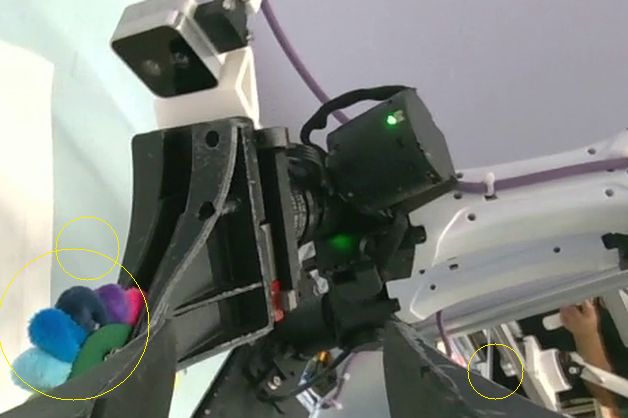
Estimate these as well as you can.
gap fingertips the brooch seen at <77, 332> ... 80 mm
